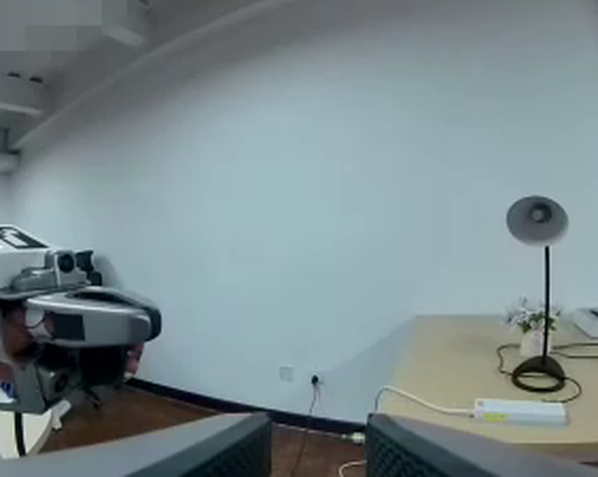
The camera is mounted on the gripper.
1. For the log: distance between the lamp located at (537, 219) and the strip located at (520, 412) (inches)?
Approximately 17.2 inches.
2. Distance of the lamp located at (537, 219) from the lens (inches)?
Approximately 25.2 inches.
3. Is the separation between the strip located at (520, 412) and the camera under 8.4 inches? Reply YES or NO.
NO.
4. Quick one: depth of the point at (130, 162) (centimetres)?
Approximately 225.5 centimetres.
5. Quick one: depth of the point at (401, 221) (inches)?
Approximately 57.5 inches.
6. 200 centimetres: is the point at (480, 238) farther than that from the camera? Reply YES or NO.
NO.
